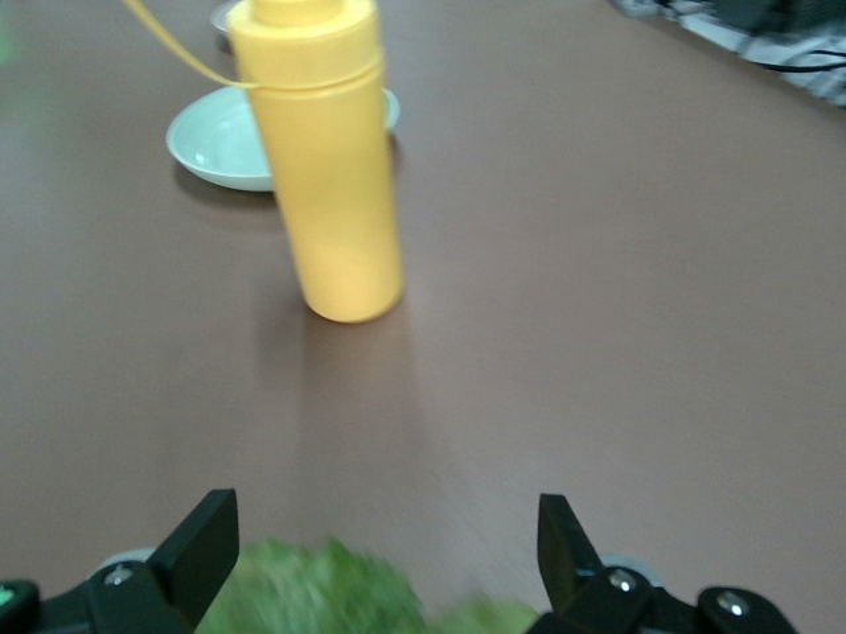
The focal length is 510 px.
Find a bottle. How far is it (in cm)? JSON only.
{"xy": [312, 58], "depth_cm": 19.8}
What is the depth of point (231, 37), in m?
0.200
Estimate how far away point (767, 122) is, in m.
0.460
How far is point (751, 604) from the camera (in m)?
0.094
